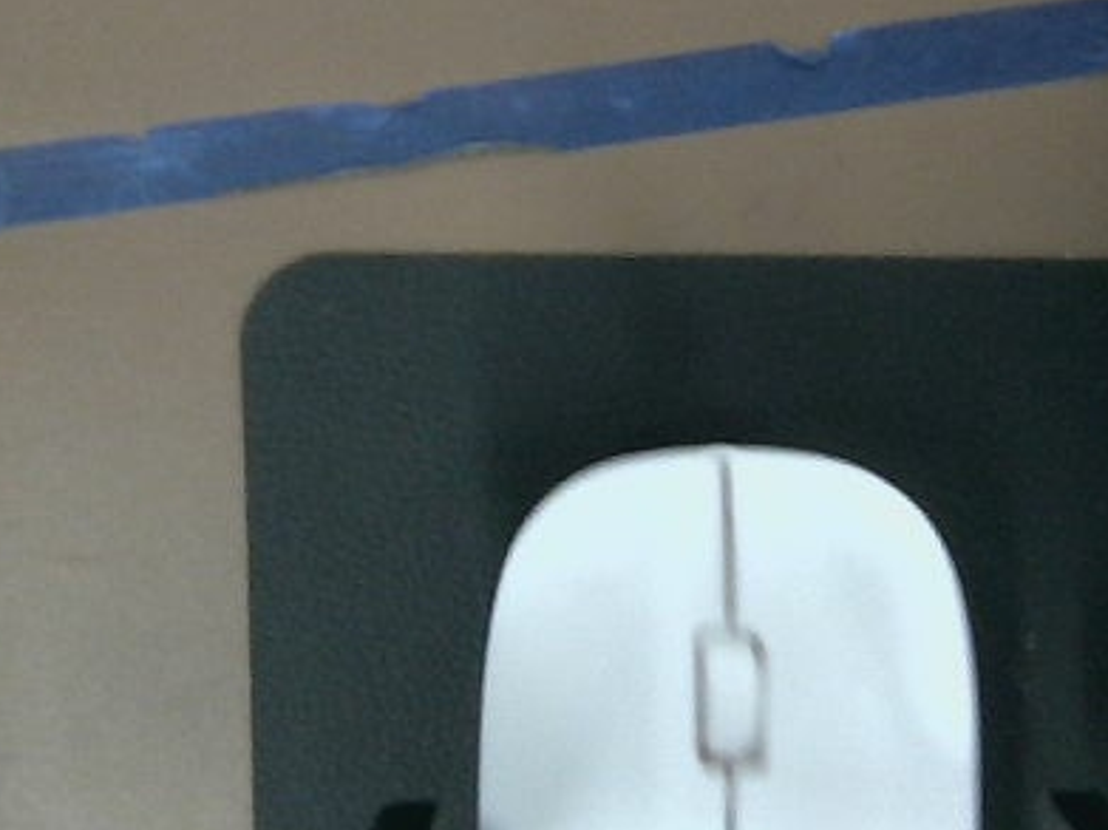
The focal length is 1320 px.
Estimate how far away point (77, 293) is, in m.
0.169
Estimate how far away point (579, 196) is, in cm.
16.9
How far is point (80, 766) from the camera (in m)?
0.174
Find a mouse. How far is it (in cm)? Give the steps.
Position in the image: (732, 746)
Edges: (480, 752), (976, 752)
Size in pixels = 976 - 480 = 496 px
Actual size ~ 6.0 cm
Depth = focal length * actual size / size in pixels = 1320 * 6.0 / 496 = 16.0 cm
